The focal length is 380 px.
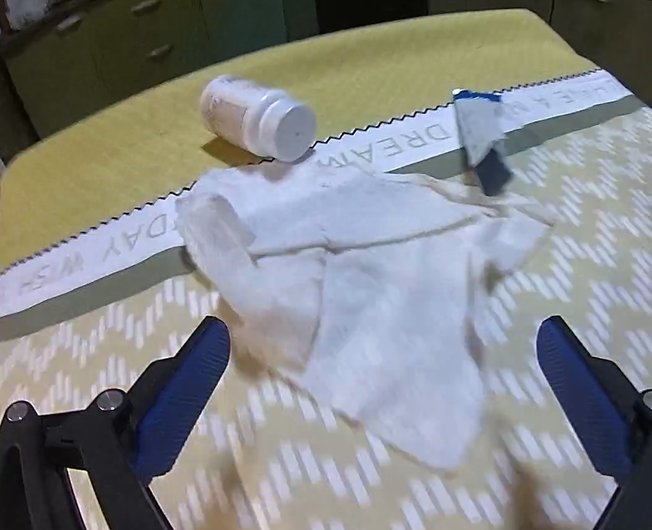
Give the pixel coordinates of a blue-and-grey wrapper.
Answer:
(480, 136)

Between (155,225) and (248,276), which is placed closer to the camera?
(248,276)

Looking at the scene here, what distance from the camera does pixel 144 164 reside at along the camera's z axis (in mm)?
268

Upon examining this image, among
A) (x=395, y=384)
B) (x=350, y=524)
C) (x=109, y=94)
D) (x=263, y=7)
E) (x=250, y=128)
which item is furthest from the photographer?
(x=263, y=7)

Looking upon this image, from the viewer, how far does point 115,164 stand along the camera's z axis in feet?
0.892

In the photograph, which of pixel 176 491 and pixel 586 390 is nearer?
pixel 586 390

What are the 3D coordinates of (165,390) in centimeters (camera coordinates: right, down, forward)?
(-4.0, 3.1, 8.3)

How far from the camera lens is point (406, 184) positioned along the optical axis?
0.720ft

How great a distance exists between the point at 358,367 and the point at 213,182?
0.513ft

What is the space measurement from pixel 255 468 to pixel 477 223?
16.6cm

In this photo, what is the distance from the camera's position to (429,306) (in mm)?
173

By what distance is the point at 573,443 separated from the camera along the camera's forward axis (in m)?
0.122

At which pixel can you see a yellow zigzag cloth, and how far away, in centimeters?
[631, 276], 15.9 centimeters

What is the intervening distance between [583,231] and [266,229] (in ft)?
0.604

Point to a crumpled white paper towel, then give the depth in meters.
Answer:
(360, 269), 0.190 meters

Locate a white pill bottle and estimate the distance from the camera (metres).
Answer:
(259,117), 0.221 metres

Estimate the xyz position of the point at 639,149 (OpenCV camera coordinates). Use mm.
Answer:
(246, -86, 213)

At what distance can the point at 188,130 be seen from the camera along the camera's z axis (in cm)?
28.2

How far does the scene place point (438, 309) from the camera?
17.1 centimetres

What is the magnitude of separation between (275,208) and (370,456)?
0.479ft

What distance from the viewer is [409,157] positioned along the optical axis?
0.767 ft
